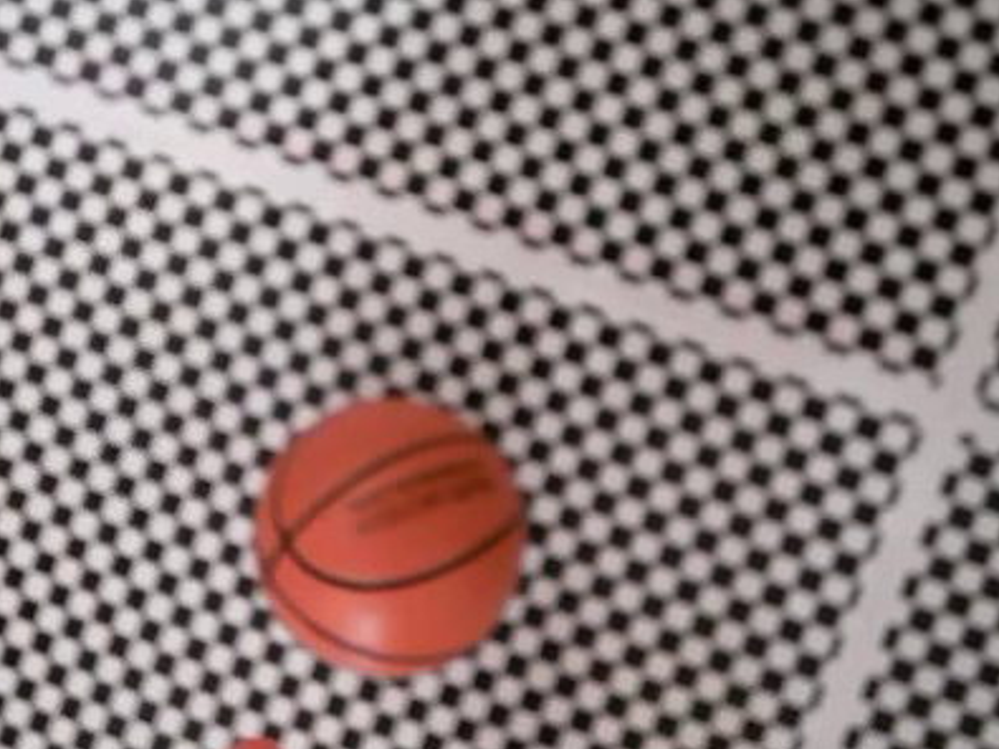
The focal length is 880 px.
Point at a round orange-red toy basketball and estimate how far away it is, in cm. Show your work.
Pixel: (388, 512)
Edges: (390, 401), (390, 674)
Size in the image = 674 - 401 = 273 px
Actual size ~ 5.2 cm
Distance from the camera = focal length * actual size / size in the image = 880 * 5.2 / 273 = 16.8 cm
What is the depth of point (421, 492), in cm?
16.5
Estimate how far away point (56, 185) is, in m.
0.224
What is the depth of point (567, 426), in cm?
21.8
